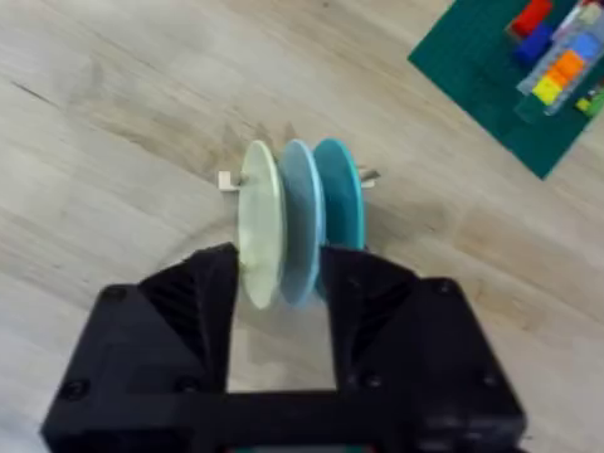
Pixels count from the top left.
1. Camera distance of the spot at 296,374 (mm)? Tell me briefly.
The spot at 296,374 sits 385 mm from the camera.
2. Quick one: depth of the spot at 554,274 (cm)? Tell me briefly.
The spot at 554,274 sits 42.0 cm from the camera.
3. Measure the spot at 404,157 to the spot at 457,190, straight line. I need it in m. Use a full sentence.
The actual distance between the spot at 404,157 and the spot at 457,190 is close to 0.055 m.
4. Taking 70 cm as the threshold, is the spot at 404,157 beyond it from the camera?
Nope.
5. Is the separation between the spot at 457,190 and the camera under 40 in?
Yep.
